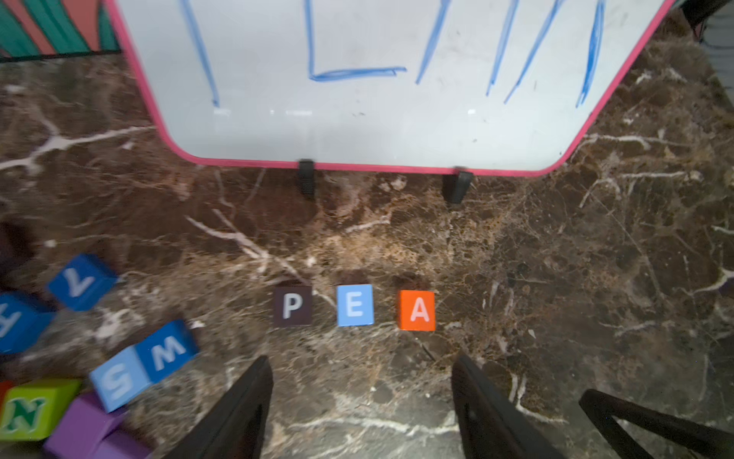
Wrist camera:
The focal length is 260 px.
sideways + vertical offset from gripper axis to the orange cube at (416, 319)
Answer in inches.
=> Right 1.8 inches and down 3.0 inches.
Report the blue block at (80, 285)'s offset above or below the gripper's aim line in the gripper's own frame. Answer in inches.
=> Down 1.5 inches.
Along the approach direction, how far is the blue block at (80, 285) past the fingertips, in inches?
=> Approx. 3.5 inches.
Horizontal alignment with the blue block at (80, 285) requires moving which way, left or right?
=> Left.
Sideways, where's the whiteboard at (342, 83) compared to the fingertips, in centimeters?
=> Left 1.3 centimeters.
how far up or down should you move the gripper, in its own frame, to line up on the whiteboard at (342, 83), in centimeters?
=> Up 8.8 centimeters.
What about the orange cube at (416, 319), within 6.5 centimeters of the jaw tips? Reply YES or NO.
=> NO.
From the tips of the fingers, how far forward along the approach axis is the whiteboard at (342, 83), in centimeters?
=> Approx. 14.4 centimeters.
